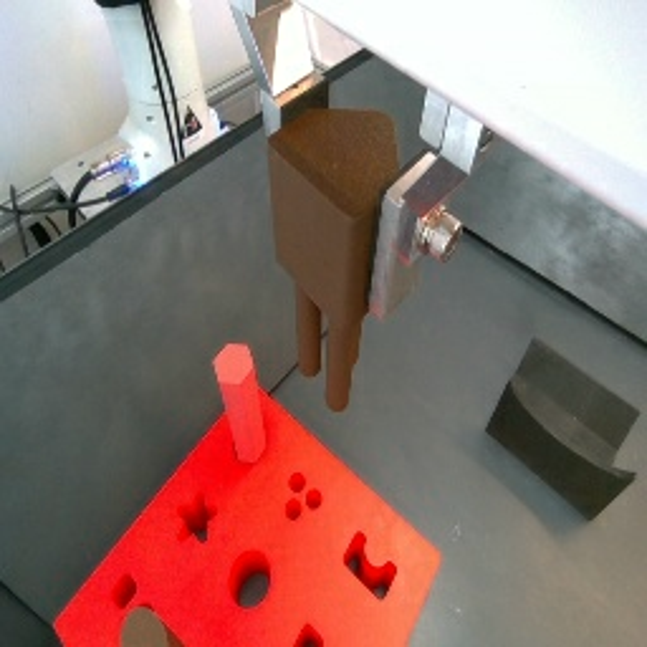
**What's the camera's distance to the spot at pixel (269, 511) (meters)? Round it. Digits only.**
0.36

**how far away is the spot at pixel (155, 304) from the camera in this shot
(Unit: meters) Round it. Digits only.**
0.41

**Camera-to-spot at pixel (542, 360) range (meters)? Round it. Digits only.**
0.47

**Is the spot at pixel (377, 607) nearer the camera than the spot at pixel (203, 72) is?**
Yes.

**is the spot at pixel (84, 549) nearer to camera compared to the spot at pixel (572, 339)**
Yes.

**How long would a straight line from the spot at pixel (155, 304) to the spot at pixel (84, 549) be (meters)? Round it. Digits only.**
0.19

